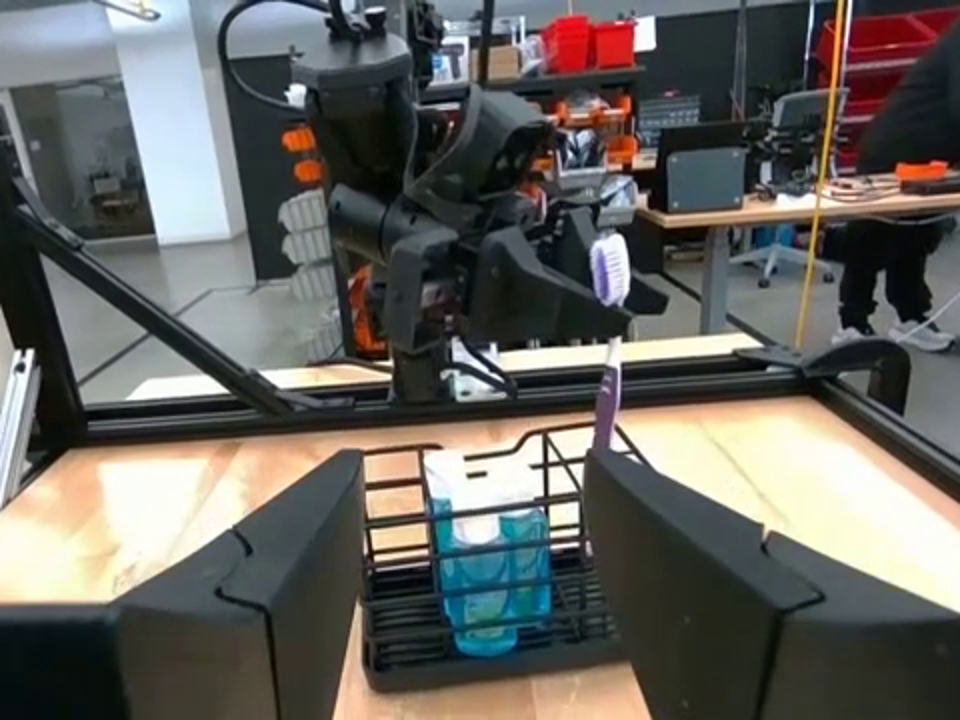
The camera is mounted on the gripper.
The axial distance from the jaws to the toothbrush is 21.5 centimetres.
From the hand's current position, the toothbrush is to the right.
